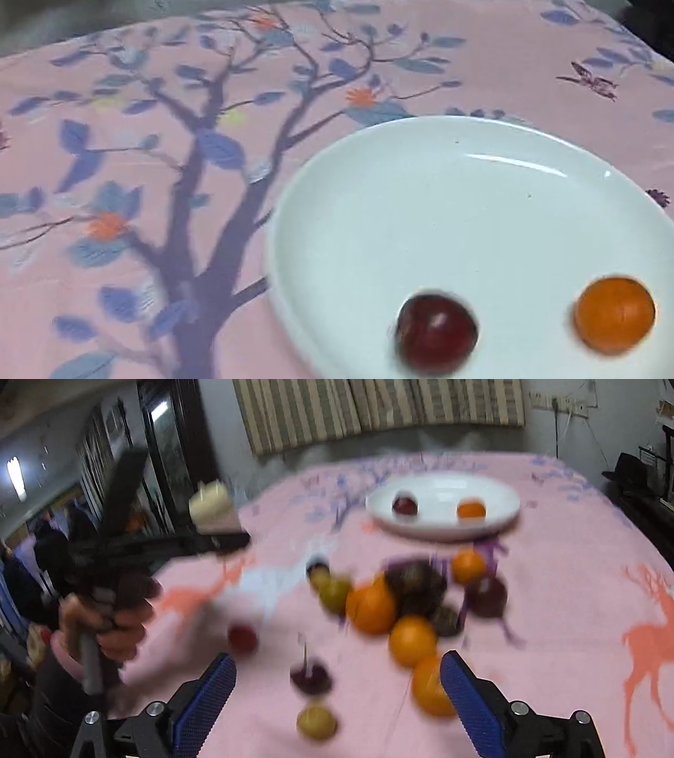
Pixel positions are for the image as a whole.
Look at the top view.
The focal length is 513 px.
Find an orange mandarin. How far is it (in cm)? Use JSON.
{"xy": [615, 314], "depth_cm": 24.7}
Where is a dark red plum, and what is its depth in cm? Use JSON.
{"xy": [437, 331], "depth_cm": 22.6}
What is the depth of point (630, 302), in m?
0.25
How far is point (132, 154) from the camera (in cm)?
34.1
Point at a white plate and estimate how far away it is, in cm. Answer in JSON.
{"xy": [496, 198], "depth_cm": 34.8}
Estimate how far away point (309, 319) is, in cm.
24.3
